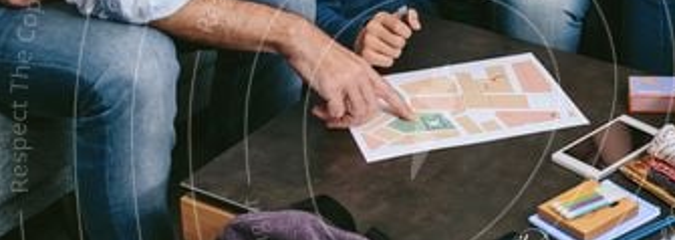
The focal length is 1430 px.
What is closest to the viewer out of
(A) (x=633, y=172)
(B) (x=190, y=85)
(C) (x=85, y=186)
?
(A) (x=633, y=172)

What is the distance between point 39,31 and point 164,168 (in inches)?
8.1

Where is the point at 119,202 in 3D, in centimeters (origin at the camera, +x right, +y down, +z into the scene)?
(-24, 9, 162)

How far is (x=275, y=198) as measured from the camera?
138 centimetres

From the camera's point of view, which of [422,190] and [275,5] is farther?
[275,5]

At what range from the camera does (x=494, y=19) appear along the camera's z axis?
198cm

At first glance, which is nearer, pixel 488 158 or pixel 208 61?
pixel 488 158

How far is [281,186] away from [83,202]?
33 cm

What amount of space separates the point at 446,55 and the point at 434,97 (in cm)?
12

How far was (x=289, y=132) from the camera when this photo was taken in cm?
151

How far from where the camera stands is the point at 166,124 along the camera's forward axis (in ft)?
5.42

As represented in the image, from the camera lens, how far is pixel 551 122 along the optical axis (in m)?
1.48

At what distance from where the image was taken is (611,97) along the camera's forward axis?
153cm

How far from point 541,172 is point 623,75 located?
244 mm

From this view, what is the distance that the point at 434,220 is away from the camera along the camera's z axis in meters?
1.32

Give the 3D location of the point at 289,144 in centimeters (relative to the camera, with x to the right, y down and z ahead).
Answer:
(-5, 3, 148)

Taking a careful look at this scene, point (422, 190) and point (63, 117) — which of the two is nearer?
point (422, 190)

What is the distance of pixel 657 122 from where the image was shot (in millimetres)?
1474

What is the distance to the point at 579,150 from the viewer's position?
142 centimetres

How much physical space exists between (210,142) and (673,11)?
65 cm

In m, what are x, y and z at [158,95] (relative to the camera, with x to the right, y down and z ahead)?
(-0.20, -0.03, 1.63)

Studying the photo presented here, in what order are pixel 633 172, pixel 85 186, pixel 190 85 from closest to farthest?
pixel 633 172, pixel 85 186, pixel 190 85

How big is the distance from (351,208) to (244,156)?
0.16 meters
